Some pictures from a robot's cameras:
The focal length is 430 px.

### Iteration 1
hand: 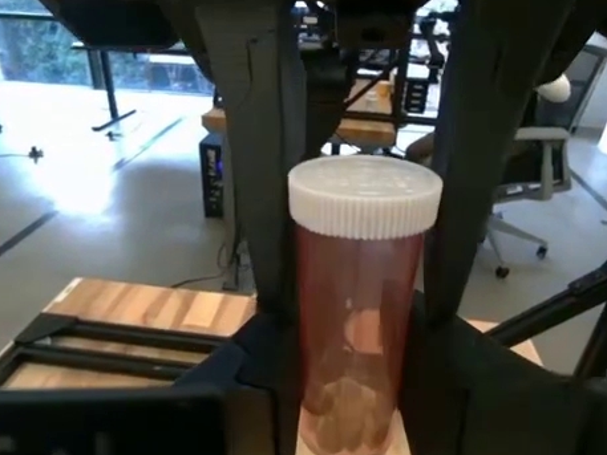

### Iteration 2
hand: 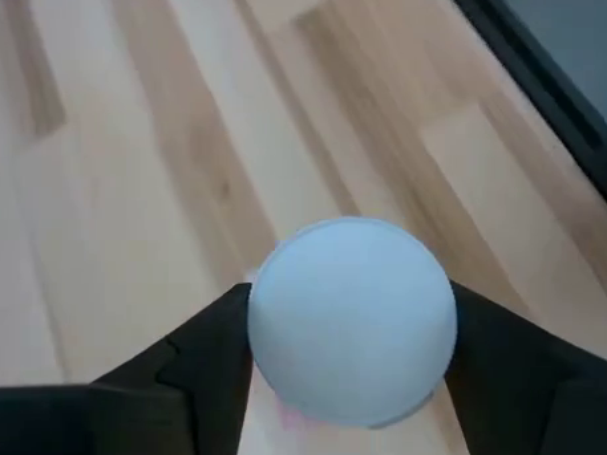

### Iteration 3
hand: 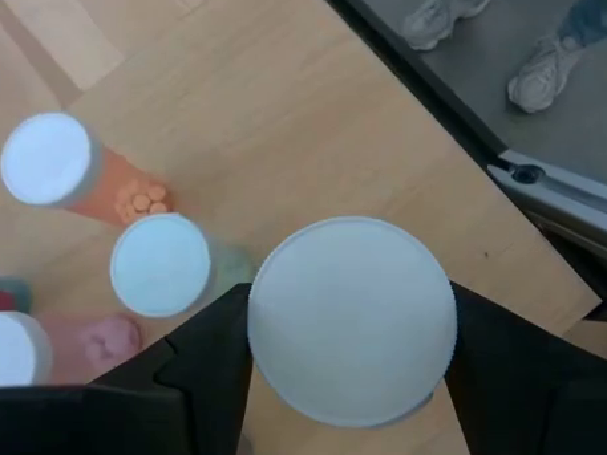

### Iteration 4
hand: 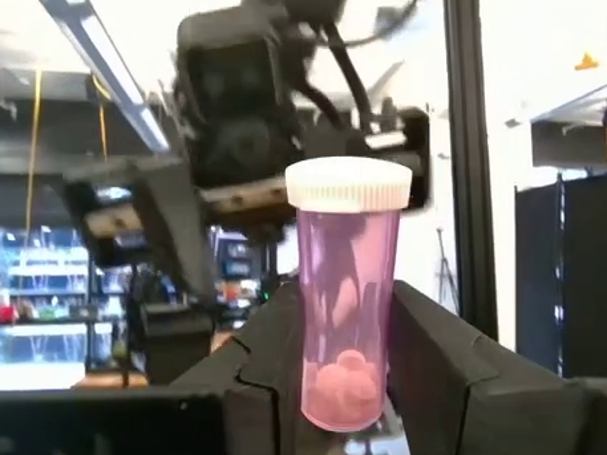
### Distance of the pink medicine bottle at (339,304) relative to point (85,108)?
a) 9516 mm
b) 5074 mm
b

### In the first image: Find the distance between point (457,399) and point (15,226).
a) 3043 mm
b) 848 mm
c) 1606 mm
a

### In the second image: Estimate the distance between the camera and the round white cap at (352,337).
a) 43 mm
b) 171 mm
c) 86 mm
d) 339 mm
c

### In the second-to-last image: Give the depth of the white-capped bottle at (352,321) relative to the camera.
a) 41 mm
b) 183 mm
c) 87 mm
c

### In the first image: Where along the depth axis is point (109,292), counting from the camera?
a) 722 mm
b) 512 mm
a

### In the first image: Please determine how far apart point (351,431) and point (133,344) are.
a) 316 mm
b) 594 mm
b

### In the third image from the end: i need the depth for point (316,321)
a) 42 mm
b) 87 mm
b

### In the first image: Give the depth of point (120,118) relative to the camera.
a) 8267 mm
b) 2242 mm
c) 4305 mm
c

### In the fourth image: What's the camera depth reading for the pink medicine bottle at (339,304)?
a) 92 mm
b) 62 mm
a

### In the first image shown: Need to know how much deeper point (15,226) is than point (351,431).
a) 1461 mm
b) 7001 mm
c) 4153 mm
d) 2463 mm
d

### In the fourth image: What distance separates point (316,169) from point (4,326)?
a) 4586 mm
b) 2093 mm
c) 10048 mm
a

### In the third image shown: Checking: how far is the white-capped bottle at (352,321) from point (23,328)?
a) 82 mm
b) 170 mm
a

